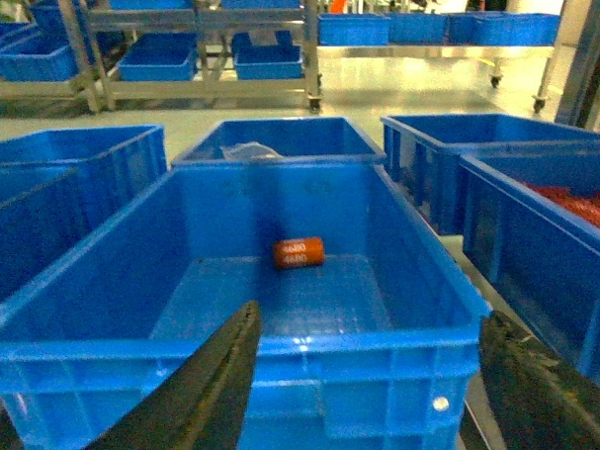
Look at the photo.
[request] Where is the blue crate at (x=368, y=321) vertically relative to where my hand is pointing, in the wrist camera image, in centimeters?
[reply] 30.4 down
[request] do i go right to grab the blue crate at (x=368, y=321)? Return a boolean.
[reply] true
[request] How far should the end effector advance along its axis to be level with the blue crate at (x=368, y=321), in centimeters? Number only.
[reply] 30.7
